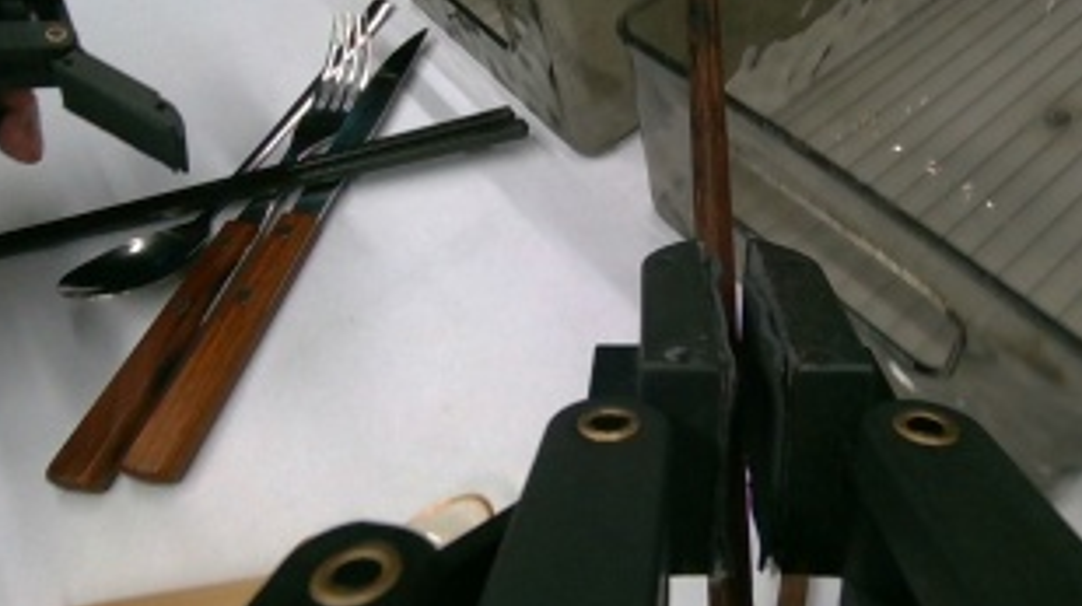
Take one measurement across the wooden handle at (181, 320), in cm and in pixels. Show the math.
Real span ≈ 9.8 cm
Endpoints: (69, 490), (248, 221)
Span in pixels = √((248 − 69)² + (490 − 221)²) = 323 px
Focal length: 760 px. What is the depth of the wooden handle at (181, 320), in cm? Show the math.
Depth = focal length × real span / span in pixels = 760 × 9.8 / 323 = 23.1 cm
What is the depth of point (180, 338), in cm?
24.3
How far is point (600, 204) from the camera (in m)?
0.27
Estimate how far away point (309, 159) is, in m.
0.28
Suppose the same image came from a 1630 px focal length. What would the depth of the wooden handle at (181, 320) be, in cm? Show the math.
Depth = focal length × real span / span in pixels = 1630 × 9.8 / 323 = 49.5 cm
